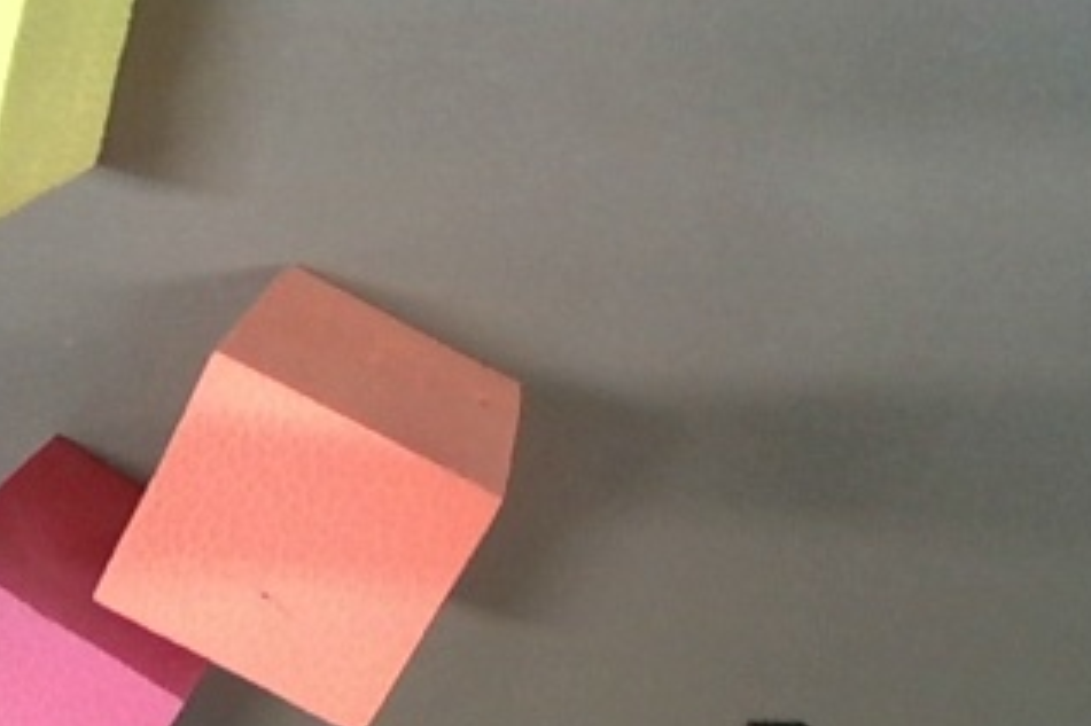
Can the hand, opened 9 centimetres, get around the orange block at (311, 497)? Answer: Yes.
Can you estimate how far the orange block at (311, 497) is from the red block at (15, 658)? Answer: 7.5 centimetres.
